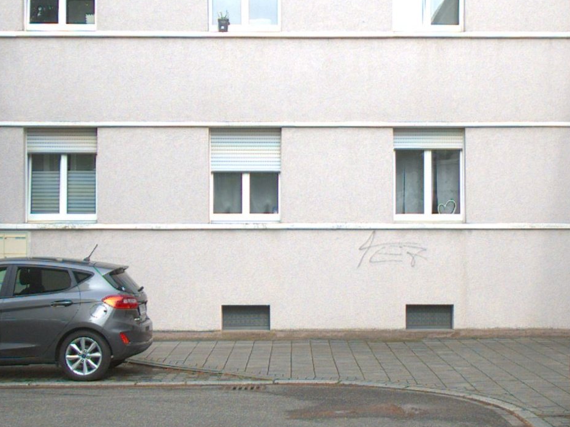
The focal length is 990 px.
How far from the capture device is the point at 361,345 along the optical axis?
15.2 m

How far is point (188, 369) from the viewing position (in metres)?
13.2

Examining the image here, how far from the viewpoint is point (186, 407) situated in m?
9.84

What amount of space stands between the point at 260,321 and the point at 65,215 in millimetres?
3642

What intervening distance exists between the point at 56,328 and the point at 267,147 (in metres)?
5.55

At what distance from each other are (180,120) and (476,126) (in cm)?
486

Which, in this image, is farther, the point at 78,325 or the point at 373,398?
the point at 78,325

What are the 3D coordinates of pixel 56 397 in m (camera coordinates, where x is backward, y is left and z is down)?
(-10.65, 2.46, 1.89)

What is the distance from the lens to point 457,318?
53.1 feet

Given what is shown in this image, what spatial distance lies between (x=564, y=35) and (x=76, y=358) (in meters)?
9.45

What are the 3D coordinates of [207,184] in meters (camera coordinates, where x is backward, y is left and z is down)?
(-16.31, 1.27, -0.45)

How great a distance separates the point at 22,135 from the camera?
16345mm

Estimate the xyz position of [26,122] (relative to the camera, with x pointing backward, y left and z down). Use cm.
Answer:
(-1628, 421, -142)

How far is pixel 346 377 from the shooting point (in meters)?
12.0

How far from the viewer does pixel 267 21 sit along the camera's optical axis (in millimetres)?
16668

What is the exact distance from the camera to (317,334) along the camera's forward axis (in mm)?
16130

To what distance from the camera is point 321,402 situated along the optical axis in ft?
33.0

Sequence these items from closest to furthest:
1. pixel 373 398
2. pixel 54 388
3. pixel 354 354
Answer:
pixel 373 398 < pixel 54 388 < pixel 354 354

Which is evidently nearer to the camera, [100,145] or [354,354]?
[354,354]

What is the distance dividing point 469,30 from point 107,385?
27.6ft

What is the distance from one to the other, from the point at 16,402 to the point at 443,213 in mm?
8832

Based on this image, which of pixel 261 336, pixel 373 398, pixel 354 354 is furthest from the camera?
pixel 261 336
